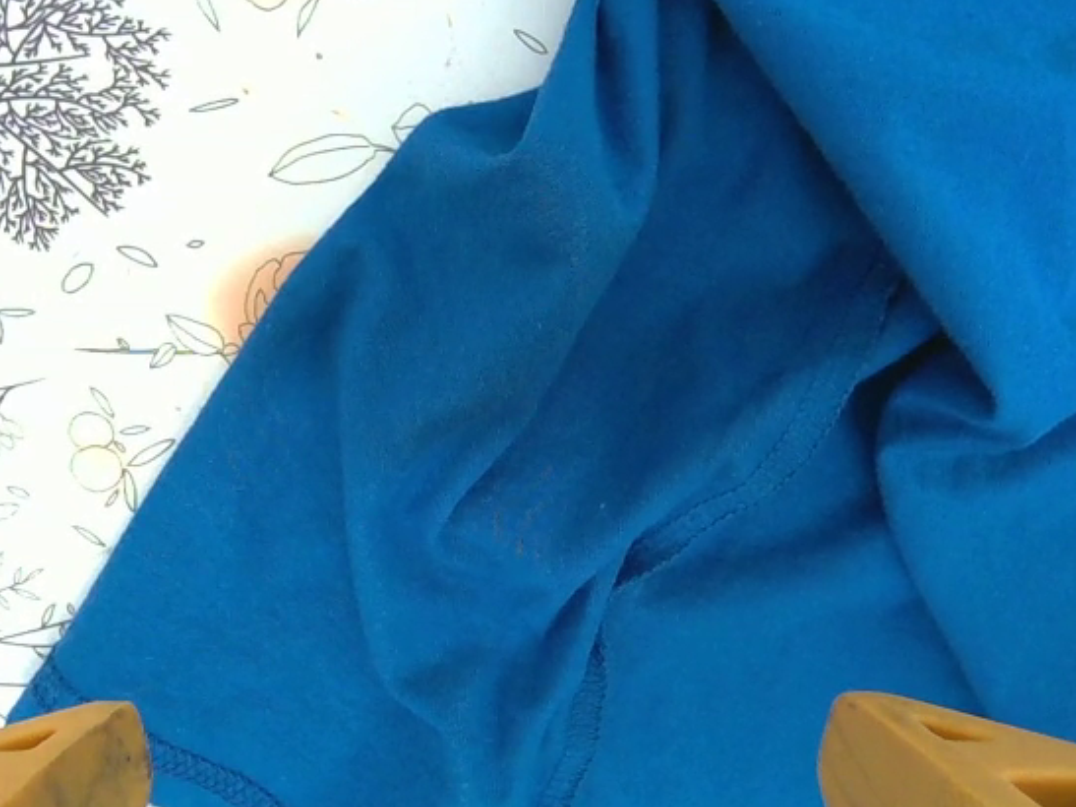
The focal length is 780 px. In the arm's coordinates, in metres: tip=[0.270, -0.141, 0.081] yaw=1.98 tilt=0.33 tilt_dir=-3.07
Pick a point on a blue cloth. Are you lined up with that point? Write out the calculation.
Blue cloth: pixel (669, 420)
Where the gripper would land: (446, 574)
Error right in the picture ≈ 0.046 m
Error up in the picture ≈ 0.031 m
Picture right, in the arm's axes = (cos(yaw), sin(yaw)) = (cos(1.98), sin(1.98)) = (-0.398, 0.917)
Picture up, in the arm's axes = (-sin(yaw), cos(yaw)) = (-0.917, -0.398)
Move = error right × picture right + error up × picture up = 0.046 × (-0.398, 0.917) + 0.031 × (-0.917, -0.398) = (-0.047, 0.030) m
Goal = tip + move = (0.270, -0.141) + (-0.047, 0.030) = (0.223, -0.111) m
Length of the move = √((-0.047)² + 0.030²) = 0.056 m
Lined up (within 0.02 m)? 0.056 ≥ 0.02, so no
